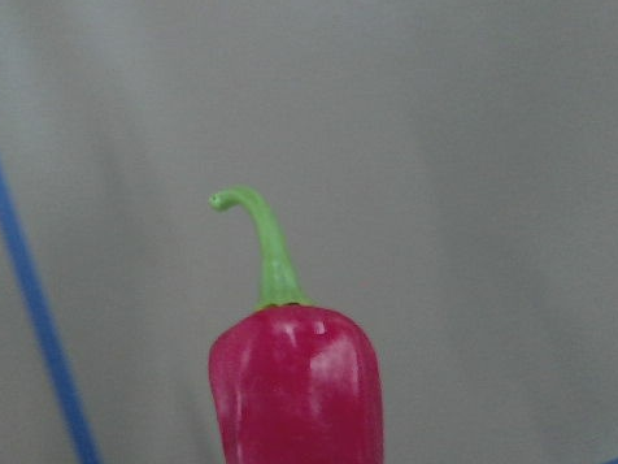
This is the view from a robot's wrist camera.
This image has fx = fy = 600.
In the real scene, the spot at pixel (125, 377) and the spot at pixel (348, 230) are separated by 12 cm, point to point.
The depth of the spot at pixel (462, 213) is 29 cm.
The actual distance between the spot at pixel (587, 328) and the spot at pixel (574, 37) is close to 14 cm.
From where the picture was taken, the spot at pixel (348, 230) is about 28 cm away.
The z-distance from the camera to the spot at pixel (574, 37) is 30 cm.
